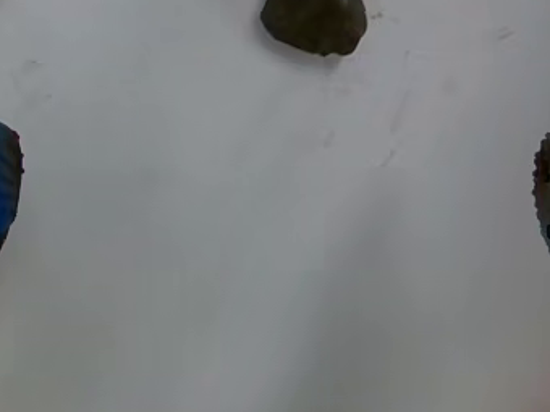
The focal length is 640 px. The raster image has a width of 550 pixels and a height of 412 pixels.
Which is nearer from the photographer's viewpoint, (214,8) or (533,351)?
(214,8)

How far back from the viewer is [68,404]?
0.19 m

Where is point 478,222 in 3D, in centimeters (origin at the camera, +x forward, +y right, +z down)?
(20.0, 6.1, 0.5)

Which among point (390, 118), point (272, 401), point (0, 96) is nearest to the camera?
point (0, 96)

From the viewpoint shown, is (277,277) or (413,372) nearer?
(277,277)

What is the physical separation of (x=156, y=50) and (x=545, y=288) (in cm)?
14.5

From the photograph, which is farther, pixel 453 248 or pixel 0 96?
pixel 453 248

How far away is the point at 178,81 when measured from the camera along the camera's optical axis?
0.17 m

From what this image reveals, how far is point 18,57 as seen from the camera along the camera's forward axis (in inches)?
6.07

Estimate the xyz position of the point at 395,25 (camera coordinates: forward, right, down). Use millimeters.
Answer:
(173, 33, -50)

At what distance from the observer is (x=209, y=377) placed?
7.74 inches

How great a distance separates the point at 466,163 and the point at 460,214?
0.02 metres

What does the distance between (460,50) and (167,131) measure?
0.09 metres

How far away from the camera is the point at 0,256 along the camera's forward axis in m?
0.17

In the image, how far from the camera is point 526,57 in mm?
185

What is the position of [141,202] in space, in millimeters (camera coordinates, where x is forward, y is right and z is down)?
(174, -37, -1)

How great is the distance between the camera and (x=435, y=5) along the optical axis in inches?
6.86

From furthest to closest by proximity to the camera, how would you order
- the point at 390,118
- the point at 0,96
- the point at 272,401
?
the point at 272,401
the point at 390,118
the point at 0,96

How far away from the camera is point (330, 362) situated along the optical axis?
0.20m

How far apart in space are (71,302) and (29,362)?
2.2 cm

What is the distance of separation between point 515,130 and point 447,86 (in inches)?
1.04

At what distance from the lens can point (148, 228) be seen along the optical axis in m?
0.18

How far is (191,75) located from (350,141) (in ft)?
0.16
